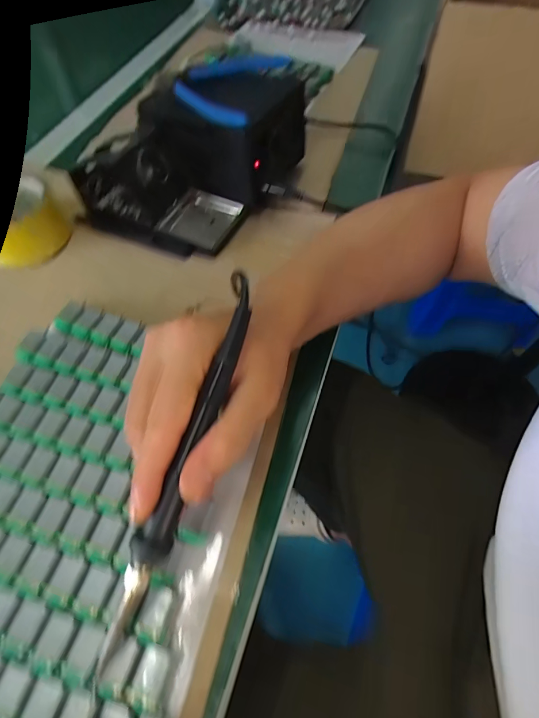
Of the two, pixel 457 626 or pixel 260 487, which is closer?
pixel 260 487

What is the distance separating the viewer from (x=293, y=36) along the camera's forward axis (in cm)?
65.8

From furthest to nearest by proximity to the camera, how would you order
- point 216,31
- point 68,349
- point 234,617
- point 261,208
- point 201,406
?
point 216,31 > point 261,208 > point 68,349 > point 234,617 > point 201,406

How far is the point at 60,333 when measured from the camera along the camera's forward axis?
321 millimetres

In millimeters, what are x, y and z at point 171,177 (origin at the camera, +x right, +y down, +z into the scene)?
(-104, -192, 402)

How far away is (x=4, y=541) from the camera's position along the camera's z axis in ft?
0.782

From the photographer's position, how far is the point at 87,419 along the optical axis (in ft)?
0.915

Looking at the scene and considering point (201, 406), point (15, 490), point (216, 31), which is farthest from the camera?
point (216, 31)

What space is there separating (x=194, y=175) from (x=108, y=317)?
0.593 feet

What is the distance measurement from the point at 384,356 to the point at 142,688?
1110 mm

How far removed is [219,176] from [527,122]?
23.97 inches

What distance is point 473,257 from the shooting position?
1.140ft

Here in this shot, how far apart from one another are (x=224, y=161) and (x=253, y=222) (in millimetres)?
63

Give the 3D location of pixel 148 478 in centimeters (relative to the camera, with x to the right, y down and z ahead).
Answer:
(-6.0, 6.0, 19.0)

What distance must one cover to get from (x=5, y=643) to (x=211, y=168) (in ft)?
1.312

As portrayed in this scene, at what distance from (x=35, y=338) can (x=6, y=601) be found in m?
0.191

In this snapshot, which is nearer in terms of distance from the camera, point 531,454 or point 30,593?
point 30,593

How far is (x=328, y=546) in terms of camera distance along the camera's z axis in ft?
2.736

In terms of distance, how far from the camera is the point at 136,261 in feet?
1.231

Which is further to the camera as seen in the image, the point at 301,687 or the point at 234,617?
the point at 301,687

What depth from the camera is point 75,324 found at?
12.82 inches

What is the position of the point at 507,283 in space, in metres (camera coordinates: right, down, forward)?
(0.189, -0.060, 0.302)

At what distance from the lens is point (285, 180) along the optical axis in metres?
0.385
